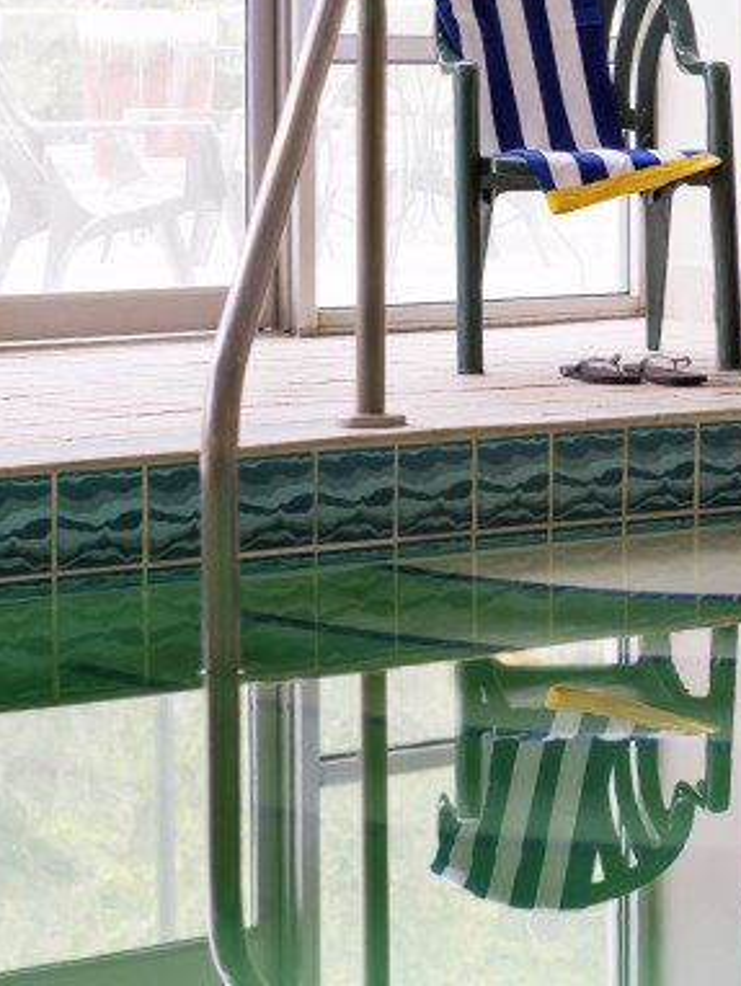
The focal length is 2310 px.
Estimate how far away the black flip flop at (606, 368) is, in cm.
455.5
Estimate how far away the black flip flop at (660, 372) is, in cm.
451.6
